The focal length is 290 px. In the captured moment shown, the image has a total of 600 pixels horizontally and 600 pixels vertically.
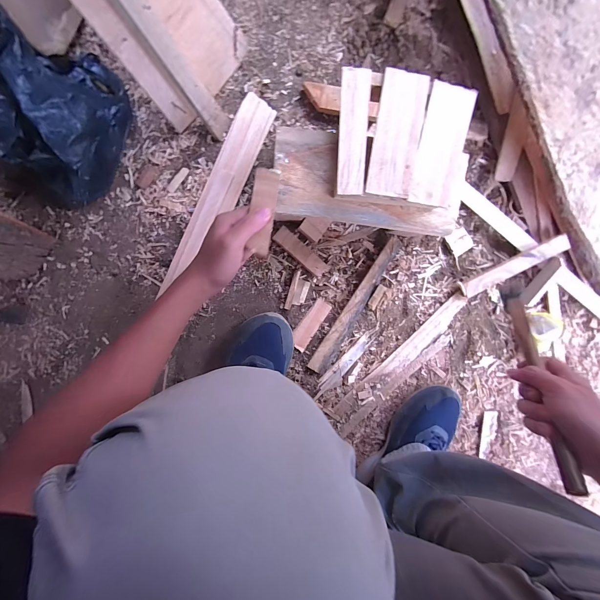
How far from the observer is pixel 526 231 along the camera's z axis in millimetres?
547

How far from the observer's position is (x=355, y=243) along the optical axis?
1.748 feet

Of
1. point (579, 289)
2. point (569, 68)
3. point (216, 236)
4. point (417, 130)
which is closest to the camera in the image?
point (216, 236)

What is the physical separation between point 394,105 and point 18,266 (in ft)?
2.026

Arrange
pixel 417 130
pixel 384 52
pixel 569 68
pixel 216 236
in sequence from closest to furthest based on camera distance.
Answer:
pixel 216 236, pixel 417 130, pixel 569 68, pixel 384 52

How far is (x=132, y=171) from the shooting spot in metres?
0.481

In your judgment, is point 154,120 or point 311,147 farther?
point 154,120

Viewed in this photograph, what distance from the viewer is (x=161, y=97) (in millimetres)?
422

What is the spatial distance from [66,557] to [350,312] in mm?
469

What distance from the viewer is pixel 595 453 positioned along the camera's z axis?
0.289 meters

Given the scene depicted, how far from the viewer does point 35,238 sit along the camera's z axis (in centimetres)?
46.1

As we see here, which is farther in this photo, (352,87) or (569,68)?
(569,68)

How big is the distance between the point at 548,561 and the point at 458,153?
1.396 feet

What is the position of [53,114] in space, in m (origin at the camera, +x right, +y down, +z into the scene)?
(-0.345, -0.259, 0.402)

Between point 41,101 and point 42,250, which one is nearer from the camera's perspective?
point 41,101

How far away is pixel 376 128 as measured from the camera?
1.177 feet

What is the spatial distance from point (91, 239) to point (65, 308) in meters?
0.132

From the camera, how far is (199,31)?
407 millimetres

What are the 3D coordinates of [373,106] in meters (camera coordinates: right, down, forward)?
(0.090, -0.240, 0.356)

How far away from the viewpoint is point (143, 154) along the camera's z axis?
0.479m

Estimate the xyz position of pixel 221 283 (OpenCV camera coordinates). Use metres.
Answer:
(-0.092, -0.020, 0.338)

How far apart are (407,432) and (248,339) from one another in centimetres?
33.5

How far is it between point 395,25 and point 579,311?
0.631 meters
